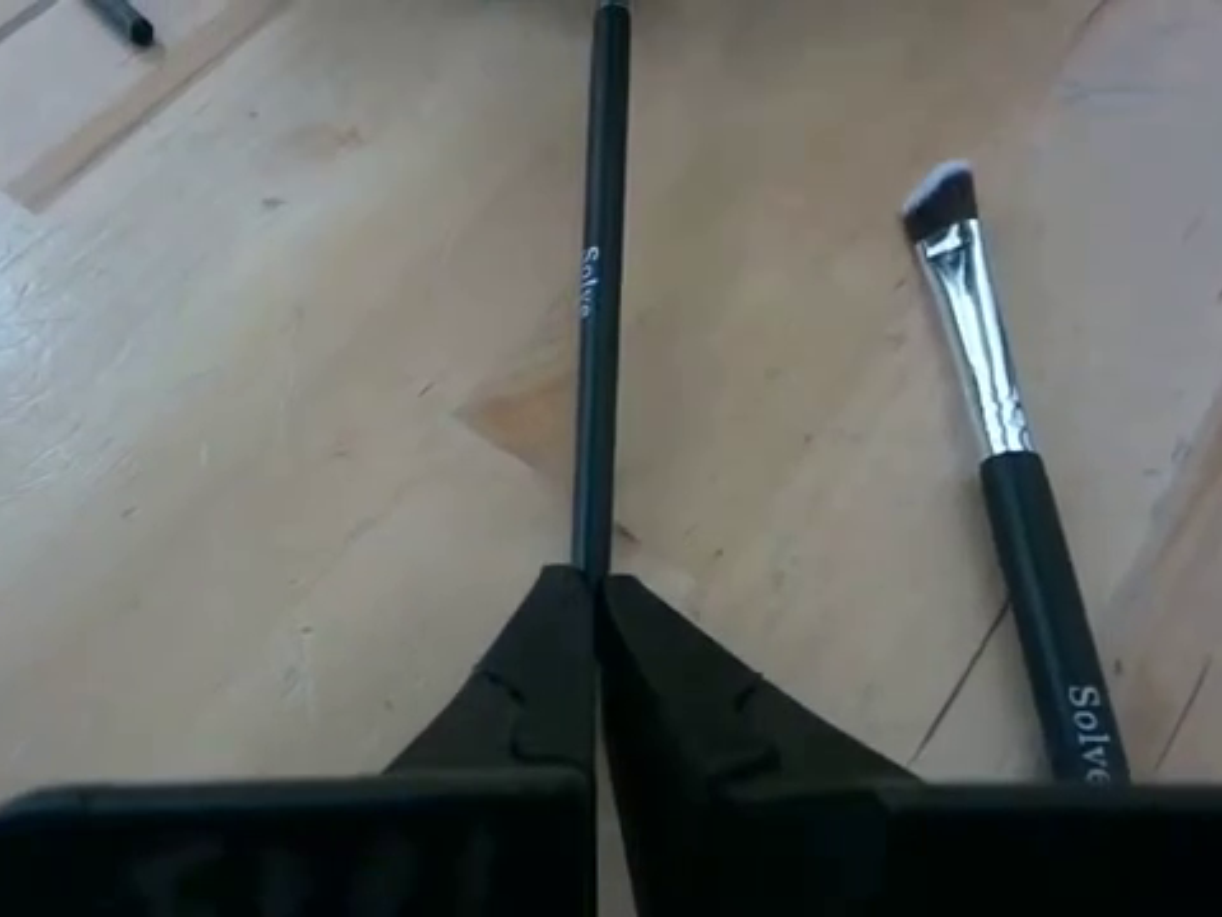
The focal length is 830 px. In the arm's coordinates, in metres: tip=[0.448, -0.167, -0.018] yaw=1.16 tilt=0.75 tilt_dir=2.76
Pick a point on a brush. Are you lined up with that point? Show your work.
Brush: at (1065, 673)
Spot straight below the gripper: (598, 631)
Gap right in the image ≈ 0.060 m
Gap up in the image ≈ -0.009 m
Image right, in the arm's axes = (cos(yaw), sin(yaw)) = (cos(1.16), sin(1.16)) = (0.399, 0.917)
Image up, in the arm's axes = (-sin(yaw), cos(yaw)) = (-0.917, 0.399)
Move = gap right * image right + gap up * image up = 0.060 * (0.399, 0.917) + (-0.009) * (-0.917, 0.399) = (0.032, 0.051) m
New position = tip + move = (0.448, -0.167) + (0.032, 0.051) = (0.480, -0.116) m
Distance to move = sqrt(0.032^2 + 0.051^2) = 0.060 m
Lined up (within 0.02 m)? 0.060 >= 0.02, so no
